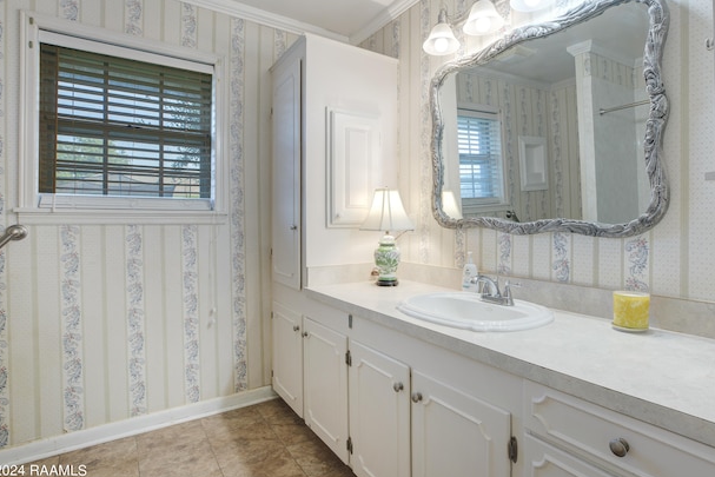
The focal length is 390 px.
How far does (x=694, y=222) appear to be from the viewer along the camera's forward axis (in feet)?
3.86

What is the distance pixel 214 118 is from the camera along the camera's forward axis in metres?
2.38

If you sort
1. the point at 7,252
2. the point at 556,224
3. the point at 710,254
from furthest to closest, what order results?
the point at 7,252
the point at 556,224
the point at 710,254

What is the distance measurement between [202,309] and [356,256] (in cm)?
98

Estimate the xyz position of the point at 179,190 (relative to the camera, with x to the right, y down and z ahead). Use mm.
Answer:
(-1037, -281, 2310)

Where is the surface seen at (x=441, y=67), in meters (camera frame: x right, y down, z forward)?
(0.43, -0.88, 2.03)

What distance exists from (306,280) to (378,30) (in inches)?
66.0

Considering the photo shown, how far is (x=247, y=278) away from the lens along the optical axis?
8.19 feet

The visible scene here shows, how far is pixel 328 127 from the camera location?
210 centimetres

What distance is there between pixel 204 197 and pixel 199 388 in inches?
45.1

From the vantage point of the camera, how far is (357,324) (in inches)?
64.6

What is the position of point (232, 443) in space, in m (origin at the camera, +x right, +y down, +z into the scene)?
(-0.66, 1.08, 2.07)

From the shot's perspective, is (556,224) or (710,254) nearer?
(710,254)

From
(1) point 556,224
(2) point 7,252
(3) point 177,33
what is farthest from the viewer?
(3) point 177,33

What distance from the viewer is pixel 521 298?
5.34 ft

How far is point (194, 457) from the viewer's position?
1941 millimetres

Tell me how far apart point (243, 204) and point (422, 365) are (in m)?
1.62

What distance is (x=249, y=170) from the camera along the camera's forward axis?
2.48 m

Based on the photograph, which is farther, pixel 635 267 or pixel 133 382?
pixel 133 382

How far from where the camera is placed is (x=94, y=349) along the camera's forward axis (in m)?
2.08

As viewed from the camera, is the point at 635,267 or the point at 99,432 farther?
the point at 99,432

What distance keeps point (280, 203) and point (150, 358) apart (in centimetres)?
114

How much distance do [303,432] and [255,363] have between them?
1.90 feet
